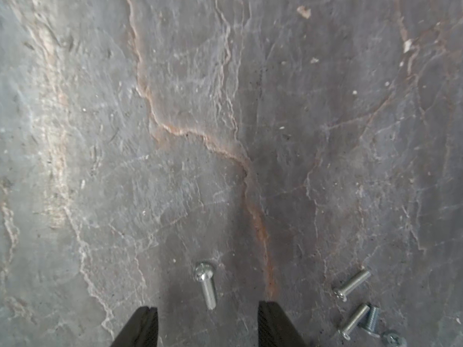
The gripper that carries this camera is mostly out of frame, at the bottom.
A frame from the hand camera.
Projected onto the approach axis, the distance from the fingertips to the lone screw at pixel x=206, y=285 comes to 32mm.
